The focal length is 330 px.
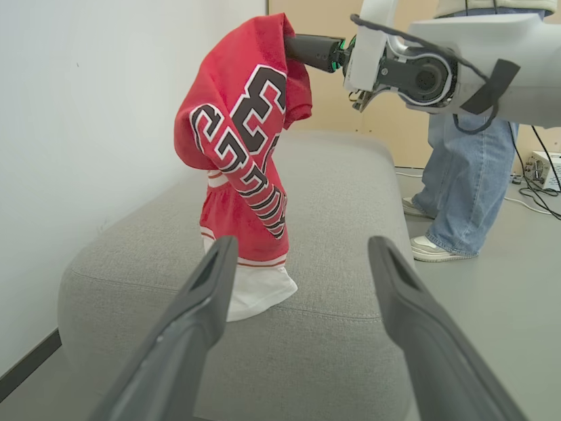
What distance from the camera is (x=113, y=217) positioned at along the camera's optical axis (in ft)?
3.100

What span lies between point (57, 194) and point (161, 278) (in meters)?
0.471

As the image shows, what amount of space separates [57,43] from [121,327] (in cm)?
63.8

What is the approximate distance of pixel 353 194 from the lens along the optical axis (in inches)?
27.90

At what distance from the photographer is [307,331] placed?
42.4cm

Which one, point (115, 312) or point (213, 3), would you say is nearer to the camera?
point (115, 312)

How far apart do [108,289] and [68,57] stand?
0.576 m

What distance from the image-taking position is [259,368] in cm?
44.1

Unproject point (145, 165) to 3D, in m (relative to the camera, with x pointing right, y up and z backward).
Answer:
(-0.413, 0.140, -1.053)

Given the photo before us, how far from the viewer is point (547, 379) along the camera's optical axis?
2.113 feet

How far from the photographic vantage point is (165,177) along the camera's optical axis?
1.158 m

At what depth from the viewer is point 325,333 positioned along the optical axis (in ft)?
1.377

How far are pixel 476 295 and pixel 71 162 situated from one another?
1.136 meters

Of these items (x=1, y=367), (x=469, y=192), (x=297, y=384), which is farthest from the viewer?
(x=469, y=192)

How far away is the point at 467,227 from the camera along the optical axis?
40.38 inches

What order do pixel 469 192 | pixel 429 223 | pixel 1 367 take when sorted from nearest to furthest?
pixel 1 367 → pixel 469 192 → pixel 429 223

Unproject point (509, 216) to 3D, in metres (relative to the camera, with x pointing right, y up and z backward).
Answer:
(1.055, -0.026, -1.408)

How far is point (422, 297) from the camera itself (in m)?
0.079

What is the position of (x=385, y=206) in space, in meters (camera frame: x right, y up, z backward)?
(0.224, 0.009, -0.686)

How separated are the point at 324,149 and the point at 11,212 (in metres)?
0.808

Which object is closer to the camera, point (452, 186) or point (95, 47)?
point (95, 47)

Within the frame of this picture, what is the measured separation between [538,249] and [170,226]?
1314mm

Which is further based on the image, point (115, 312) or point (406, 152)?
point (406, 152)
